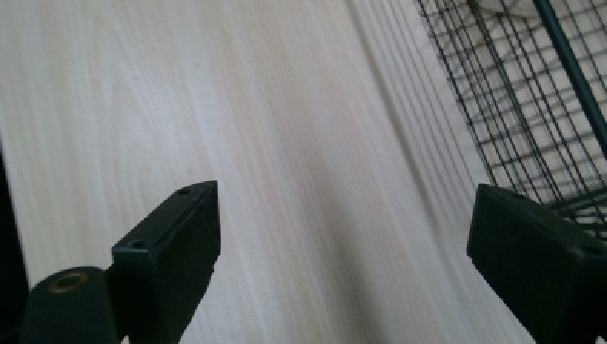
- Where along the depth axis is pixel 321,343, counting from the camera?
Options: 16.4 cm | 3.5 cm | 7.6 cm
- 16.4 cm
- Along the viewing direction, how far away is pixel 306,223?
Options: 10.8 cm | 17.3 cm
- 17.3 cm
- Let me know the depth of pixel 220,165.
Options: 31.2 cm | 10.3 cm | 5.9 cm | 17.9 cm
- 17.9 cm
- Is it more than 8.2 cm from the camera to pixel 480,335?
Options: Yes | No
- Yes
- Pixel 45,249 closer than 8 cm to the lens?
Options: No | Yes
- No
